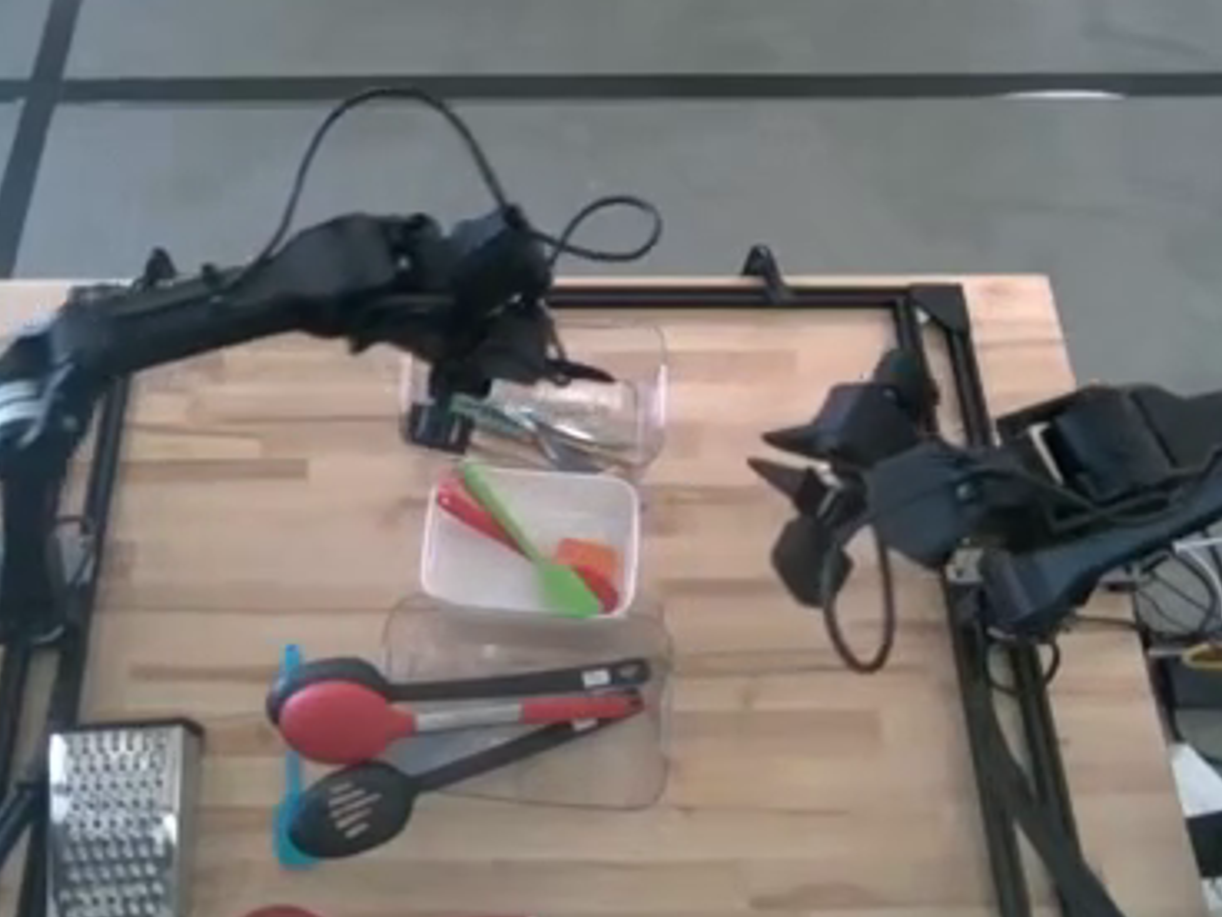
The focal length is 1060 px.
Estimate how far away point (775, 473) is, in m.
0.757
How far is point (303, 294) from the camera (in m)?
0.684
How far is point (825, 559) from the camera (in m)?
0.690
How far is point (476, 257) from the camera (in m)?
0.733
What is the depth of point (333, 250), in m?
0.695
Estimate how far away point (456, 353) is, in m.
0.806
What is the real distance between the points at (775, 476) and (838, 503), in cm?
5.5
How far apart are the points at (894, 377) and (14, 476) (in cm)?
60.3
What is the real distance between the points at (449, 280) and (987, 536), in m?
0.377
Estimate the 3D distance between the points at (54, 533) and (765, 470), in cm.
60.7
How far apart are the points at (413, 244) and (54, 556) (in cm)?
44.1
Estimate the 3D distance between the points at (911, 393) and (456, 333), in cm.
32.6
